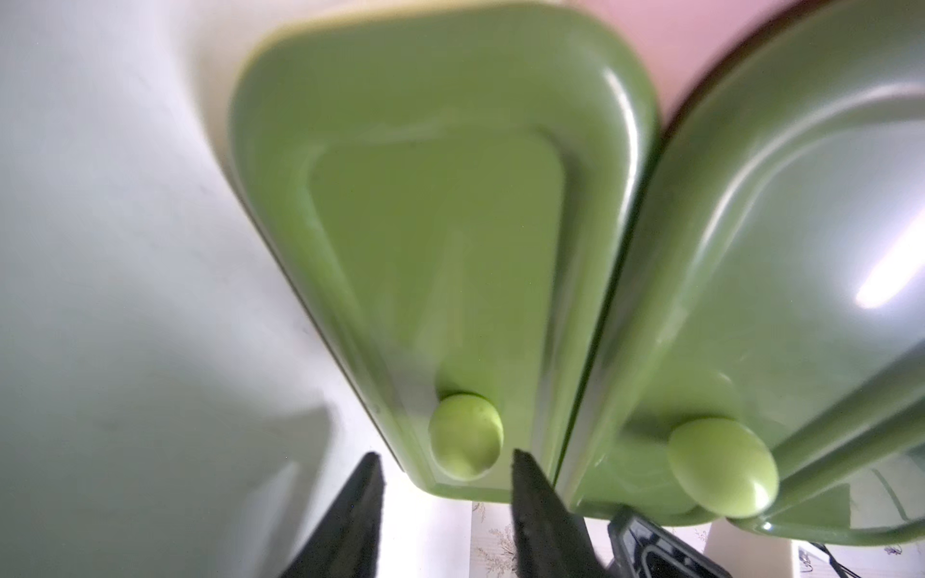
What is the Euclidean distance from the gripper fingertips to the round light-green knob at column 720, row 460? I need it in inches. 2.8 in.
